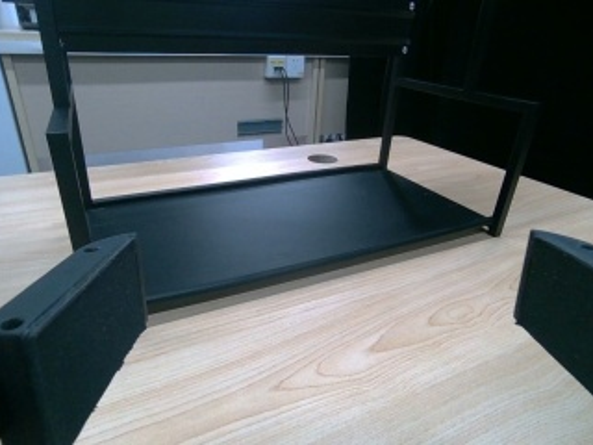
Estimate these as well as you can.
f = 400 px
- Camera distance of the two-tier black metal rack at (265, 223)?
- Approximately 39.9 cm.
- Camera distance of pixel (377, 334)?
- Approximately 28.1 cm.
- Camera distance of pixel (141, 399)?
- Approximately 22.2 cm.
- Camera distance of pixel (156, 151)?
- Approximately 161.6 cm.
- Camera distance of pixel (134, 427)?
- Approximately 20.6 cm.
